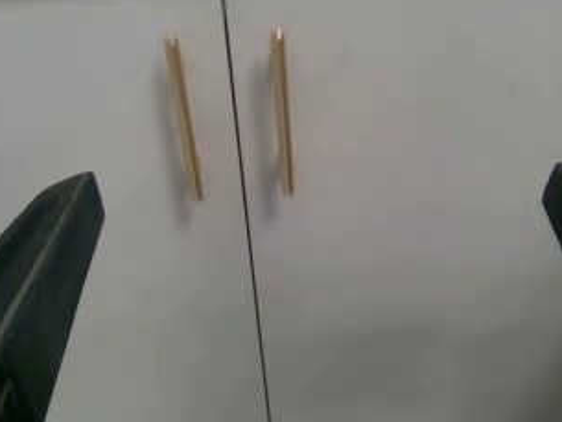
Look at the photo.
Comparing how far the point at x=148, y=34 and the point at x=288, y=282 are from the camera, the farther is the point at x=288, y=282.
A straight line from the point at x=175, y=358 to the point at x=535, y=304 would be 39.3 centimetres long.
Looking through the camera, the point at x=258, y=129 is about 49.5 centimetres away.
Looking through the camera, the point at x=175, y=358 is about 65.5 centimetres away.
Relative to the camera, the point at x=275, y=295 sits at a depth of 61.0 centimetres.
